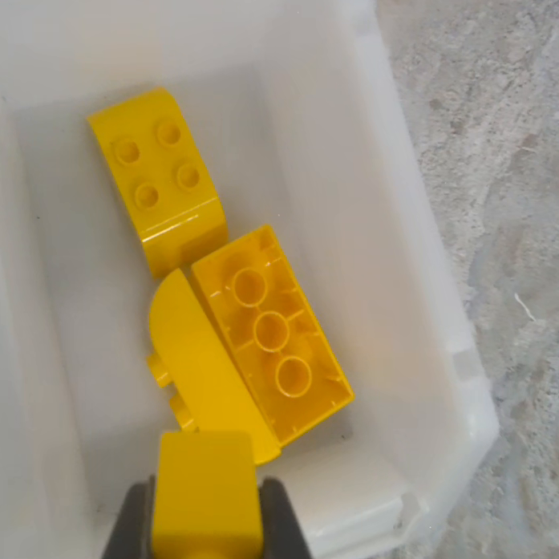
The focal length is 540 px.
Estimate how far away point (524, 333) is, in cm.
22.5
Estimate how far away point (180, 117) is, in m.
0.20
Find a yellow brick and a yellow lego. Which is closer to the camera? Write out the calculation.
Yellow brick: at (205, 533), depth ≈ 7.4 cm
Yellow lego: at (151, 155), depth ≈ 19.3 cm
Comparison: 7.4 < 19.3
Closer to the camera: yellow brick
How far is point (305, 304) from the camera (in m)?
0.19
